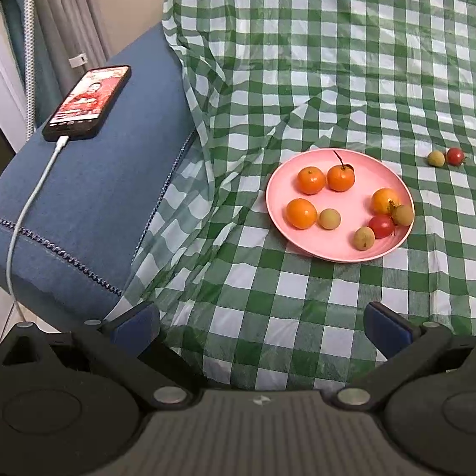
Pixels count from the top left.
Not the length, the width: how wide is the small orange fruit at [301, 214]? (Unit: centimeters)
4.0 cm
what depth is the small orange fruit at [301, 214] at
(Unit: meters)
0.378 m
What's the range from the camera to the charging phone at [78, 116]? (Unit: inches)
11.8 in
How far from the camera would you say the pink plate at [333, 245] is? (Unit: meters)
0.376 m
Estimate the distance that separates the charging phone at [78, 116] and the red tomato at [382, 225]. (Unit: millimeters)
387 mm
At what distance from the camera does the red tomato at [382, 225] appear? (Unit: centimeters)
36.5 cm
